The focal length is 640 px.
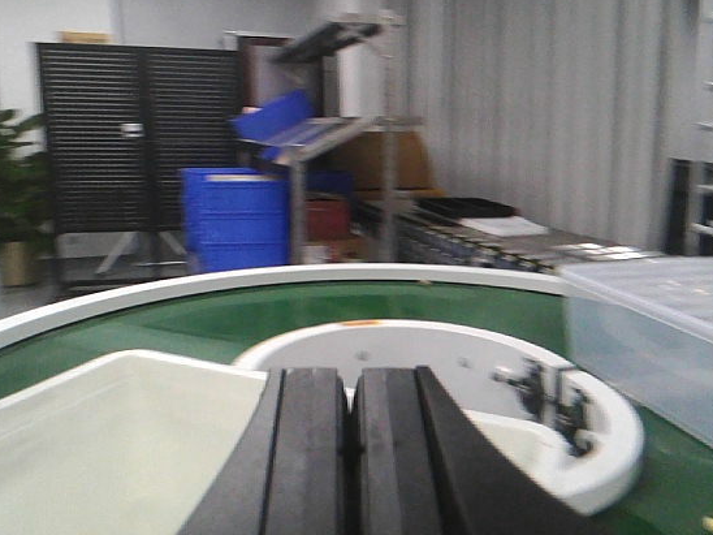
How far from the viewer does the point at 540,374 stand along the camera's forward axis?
111.3 cm

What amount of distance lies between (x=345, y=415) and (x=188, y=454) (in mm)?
517

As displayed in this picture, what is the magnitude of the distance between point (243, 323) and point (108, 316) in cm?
30.2

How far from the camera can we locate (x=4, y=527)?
46.7 cm

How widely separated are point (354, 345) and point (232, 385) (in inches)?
28.64

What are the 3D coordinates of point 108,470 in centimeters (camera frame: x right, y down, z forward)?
(-21.6, 17.7, 57.1)

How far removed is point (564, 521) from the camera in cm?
7.8

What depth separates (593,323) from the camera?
112.8cm

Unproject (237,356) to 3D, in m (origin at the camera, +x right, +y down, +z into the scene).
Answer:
(-0.223, 0.166, 1.215)

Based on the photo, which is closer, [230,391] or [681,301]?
[230,391]

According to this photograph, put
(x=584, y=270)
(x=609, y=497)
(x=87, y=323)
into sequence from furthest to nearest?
(x=87, y=323)
(x=584, y=270)
(x=609, y=497)

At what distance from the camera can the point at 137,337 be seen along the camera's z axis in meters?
1.30

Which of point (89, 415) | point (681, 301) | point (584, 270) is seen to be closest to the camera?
point (89, 415)

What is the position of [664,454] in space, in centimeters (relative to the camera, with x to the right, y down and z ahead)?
(40.6, 24.7, 87.5)

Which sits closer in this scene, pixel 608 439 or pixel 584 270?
pixel 608 439

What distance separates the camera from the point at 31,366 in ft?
3.74

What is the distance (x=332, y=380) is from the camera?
11.4cm

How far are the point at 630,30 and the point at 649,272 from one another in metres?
1.80

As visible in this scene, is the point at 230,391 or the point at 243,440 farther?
the point at 230,391

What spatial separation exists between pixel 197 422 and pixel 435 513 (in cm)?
52.0

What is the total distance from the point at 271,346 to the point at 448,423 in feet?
3.50

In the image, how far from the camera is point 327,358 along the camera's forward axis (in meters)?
1.24

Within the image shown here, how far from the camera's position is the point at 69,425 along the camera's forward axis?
53.3 cm
